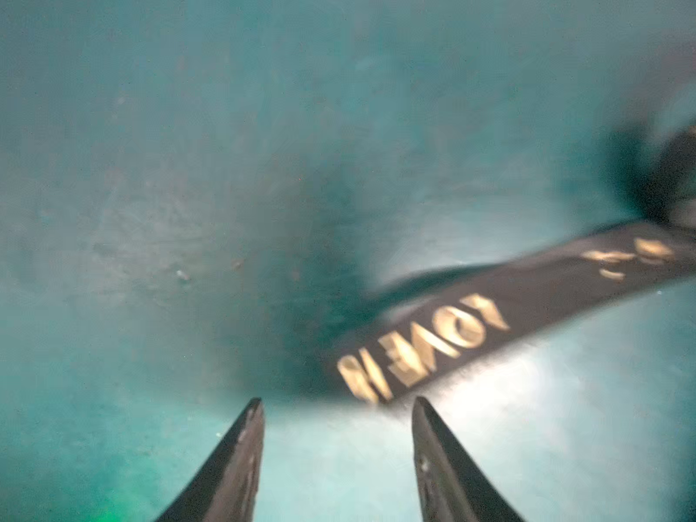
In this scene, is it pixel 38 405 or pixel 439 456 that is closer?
pixel 439 456

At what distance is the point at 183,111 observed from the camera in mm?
93

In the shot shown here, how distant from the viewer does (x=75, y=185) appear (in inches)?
3.78

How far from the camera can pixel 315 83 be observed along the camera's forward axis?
0.094 metres

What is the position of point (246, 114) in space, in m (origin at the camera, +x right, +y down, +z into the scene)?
(-0.034, -0.045, 0.094)

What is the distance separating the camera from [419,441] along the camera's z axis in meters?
0.091

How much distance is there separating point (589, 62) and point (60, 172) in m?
0.178

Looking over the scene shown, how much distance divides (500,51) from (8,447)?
0.231 m

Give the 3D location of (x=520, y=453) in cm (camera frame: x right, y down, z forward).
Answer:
(7.1, 7.4, 12.4)

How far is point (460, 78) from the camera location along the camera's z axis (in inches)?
3.76

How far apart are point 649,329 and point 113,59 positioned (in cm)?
20.9

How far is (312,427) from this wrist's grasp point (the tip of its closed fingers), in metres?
0.028

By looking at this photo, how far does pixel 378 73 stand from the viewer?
9.4 centimetres

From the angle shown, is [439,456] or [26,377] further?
[26,377]

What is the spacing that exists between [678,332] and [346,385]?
12.8 centimetres

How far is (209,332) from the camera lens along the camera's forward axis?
10.8cm

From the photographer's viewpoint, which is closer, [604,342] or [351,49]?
[351,49]

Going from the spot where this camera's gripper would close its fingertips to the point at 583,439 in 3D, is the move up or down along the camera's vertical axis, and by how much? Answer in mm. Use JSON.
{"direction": "down", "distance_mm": 18}

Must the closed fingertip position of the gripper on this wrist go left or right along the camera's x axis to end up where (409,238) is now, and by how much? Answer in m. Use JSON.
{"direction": "right", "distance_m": 0.026}

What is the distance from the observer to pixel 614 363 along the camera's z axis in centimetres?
11.8

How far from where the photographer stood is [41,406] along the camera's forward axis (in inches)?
4.38

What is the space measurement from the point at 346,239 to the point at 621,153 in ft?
0.319

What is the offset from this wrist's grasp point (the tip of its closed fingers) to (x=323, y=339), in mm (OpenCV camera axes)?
(-5, -22, 16)

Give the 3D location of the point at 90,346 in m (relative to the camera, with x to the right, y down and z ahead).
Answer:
(-0.098, 0.030, 0.107)

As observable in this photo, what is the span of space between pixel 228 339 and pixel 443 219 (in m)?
0.089
